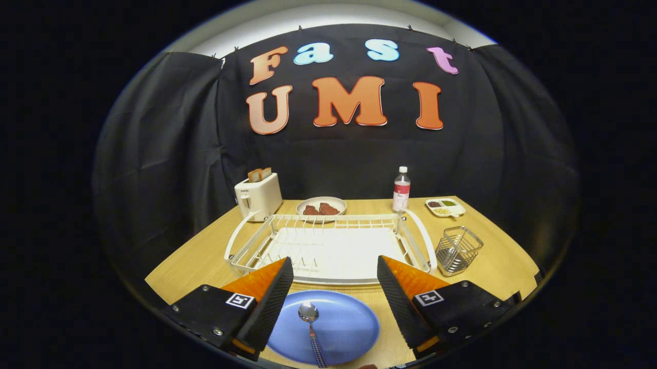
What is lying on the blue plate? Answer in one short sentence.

A spoon is lying on the blue plate.

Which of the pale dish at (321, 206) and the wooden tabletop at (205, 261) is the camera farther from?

pale dish

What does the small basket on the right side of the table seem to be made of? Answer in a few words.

Metal wire

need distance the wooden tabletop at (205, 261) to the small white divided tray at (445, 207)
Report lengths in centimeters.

84

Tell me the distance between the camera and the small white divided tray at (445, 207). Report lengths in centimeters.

56

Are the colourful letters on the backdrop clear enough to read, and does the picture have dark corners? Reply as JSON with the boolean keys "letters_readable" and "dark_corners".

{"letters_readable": true, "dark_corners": true}

